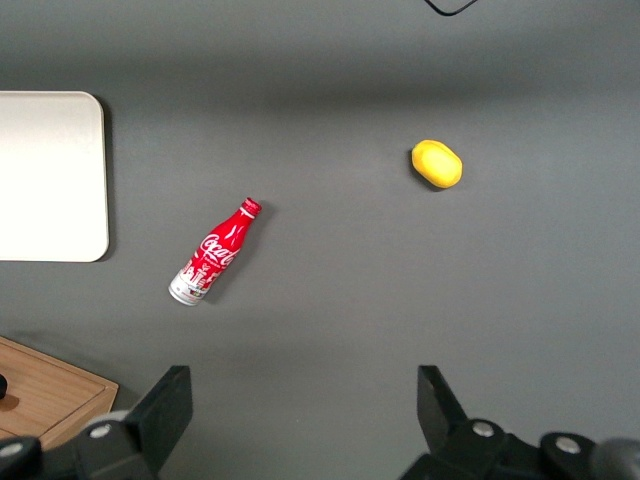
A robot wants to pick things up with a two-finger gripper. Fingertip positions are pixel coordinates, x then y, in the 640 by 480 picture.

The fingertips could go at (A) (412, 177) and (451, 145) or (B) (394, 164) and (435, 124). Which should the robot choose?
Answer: A

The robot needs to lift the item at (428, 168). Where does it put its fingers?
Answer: [[417, 181], [452, 147]]

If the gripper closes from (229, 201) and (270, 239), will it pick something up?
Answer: No

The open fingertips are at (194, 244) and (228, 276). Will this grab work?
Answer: Yes

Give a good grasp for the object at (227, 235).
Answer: [[202, 235], [238, 264]]

